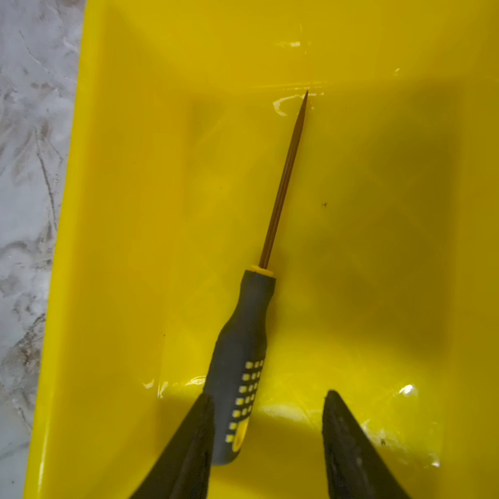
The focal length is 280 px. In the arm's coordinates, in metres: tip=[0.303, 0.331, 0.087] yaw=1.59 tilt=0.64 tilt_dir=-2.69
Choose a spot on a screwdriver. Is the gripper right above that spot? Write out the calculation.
Screwdriver: at (239, 350)
Going straight down, the gripper lands at: (305, 359)
Gap right in the image ≈ -0.028 m
Gap up in the image ≈ 0.008 m
Image right, in the arm's axes = (cos(yaw), sin(yaw)) = (cos(1.59), sin(1.59)) = (-0.019, 1.000)
Image up, in the arm's axes = (-sin(yaw), cos(yaw)) = (-1.000, -0.019)
Move = gap right × image right + gap up × image up = -0.028 × (-0.019, 1.000) + 0.008 × (-1.000, -0.019) = (-0.007, -0.028) m
Goal = tip + move = (0.303, 0.331) + (-0.007, -0.028) = (0.296, 0.303) m
Distance to move = √((-0.007)² + (-0.028)²) = 0.029 m
Lined up (within 0.02 m)? 0.029 ≥ 0.02, so no
